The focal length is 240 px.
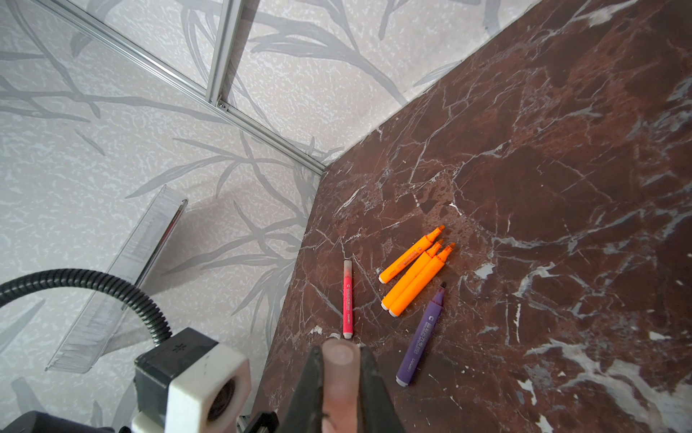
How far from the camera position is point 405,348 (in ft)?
1.017

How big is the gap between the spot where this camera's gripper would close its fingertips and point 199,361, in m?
0.074

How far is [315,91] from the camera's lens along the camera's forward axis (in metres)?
0.631

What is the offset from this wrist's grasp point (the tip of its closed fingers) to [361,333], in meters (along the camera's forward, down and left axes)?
(0.290, 0.120, -0.040)

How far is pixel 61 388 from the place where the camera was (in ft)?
1.578

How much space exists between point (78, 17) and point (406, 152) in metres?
0.839

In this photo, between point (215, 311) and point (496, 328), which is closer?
point (496, 328)

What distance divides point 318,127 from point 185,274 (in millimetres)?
527

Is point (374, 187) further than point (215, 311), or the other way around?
point (215, 311)

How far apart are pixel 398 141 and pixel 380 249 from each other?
228 mm

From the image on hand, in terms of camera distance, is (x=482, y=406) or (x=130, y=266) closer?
(x=482, y=406)

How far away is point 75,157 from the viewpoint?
0.557 m

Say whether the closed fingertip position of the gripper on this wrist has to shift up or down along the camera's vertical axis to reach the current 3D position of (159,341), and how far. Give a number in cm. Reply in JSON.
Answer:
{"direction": "down", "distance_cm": 2.0}

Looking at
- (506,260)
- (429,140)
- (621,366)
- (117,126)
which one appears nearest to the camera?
(621,366)

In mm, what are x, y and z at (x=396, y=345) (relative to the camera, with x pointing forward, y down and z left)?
(323, 157, -79)

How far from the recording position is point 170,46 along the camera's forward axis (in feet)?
2.033

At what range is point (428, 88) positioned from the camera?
1.649 ft

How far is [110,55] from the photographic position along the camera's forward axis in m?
0.628

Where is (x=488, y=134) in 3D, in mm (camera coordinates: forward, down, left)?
(330, -106, -207)

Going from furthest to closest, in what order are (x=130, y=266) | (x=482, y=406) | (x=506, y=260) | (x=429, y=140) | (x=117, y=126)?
(x=117, y=126), (x=130, y=266), (x=429, y=140), (x=506, y=260), (x=482, y=406)

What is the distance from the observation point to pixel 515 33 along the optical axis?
363 mm

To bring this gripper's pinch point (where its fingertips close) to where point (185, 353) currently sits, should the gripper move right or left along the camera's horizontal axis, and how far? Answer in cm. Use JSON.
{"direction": "left", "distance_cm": 7.6}

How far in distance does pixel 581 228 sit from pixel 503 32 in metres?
0.334

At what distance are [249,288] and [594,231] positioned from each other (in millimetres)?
710

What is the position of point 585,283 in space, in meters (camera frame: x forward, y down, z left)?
(0.197, 0.049, -0.202)

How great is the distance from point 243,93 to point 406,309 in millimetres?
678

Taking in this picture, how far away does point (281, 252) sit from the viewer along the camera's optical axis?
2.539 ft
